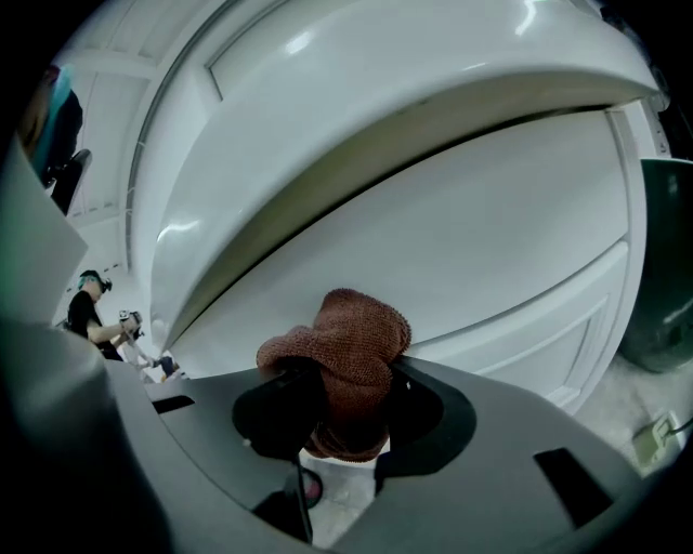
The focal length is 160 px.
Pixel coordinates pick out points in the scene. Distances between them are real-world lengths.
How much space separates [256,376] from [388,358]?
0.070m

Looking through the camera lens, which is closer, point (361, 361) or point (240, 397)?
point (240, 397)

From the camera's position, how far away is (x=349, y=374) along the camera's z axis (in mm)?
76

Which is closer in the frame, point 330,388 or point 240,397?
point 240,397

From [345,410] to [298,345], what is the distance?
46 mm

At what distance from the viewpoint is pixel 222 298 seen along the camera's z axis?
109 millimetres

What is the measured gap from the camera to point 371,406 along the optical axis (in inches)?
3.02

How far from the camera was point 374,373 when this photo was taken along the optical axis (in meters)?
0.077

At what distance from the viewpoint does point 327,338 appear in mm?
81

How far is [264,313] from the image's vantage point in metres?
0.104

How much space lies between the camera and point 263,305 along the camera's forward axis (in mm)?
101

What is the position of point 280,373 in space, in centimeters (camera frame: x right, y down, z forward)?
(-3.4, 4.8, 7.0)

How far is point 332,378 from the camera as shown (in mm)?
78

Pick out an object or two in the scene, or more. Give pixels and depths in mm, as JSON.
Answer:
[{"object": "reddish-brown knitted cloth", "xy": [347, 357], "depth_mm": 80}]

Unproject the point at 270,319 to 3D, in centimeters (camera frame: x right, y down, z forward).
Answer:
(-5.6, 3.0, 10.5)

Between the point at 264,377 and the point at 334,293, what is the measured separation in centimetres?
6.0

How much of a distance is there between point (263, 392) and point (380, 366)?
0.192 ft
